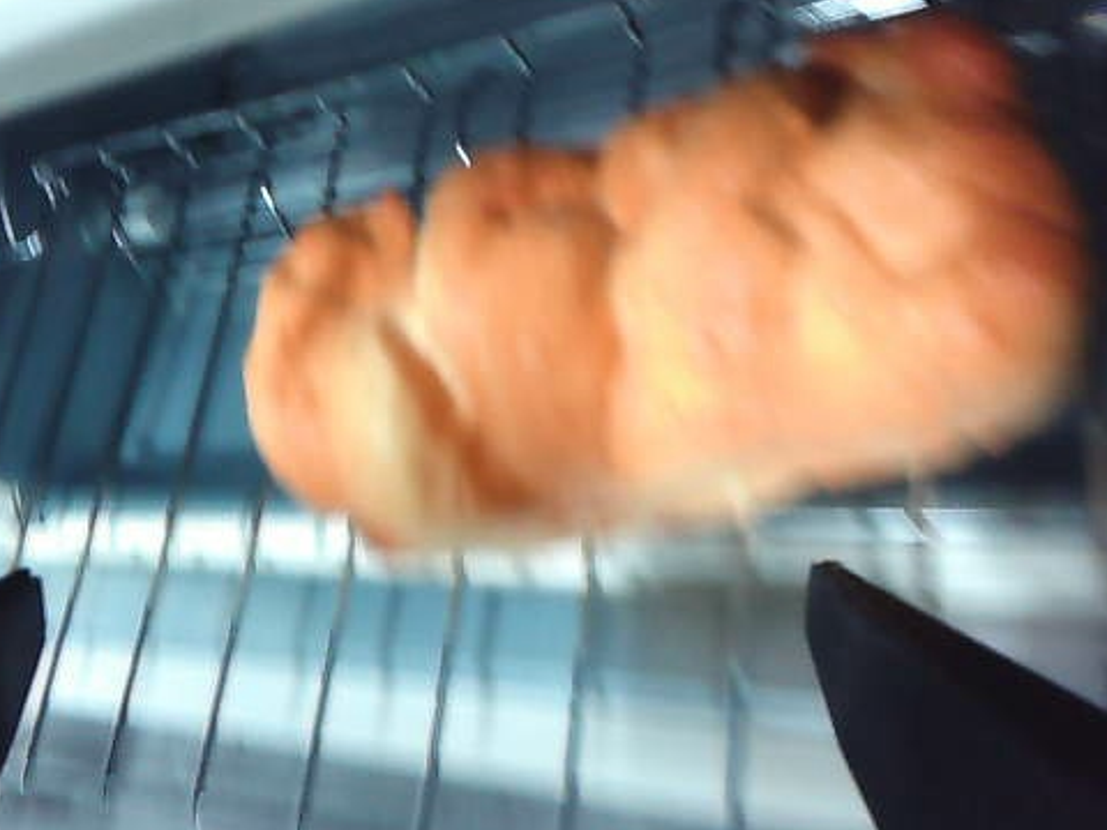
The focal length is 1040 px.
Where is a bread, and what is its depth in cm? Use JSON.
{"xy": [808, 282], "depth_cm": 10.5}
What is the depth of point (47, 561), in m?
0.280
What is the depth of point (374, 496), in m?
0.136
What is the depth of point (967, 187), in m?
0.099
